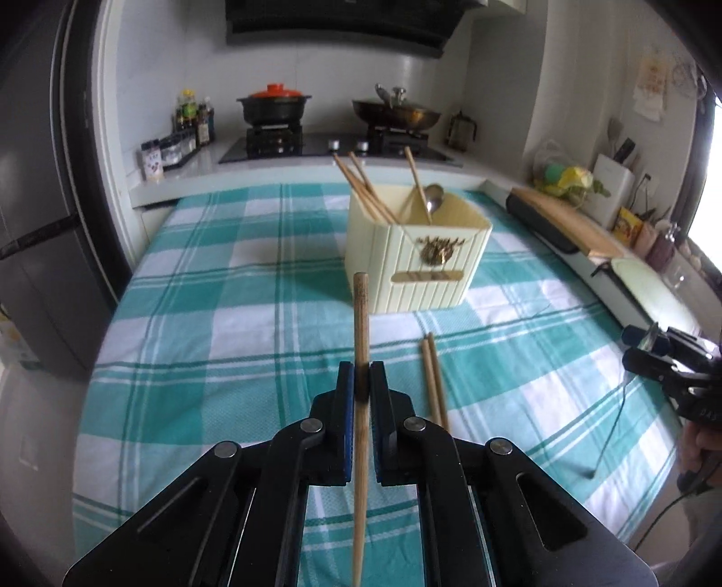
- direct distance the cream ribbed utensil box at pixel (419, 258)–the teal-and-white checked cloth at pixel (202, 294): 11.5 inches
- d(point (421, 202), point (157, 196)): 25.6 inches
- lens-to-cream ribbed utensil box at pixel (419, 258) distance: 11.9 inches
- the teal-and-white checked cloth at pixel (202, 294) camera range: 13.7 inches
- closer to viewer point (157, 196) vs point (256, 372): point (256, 372)
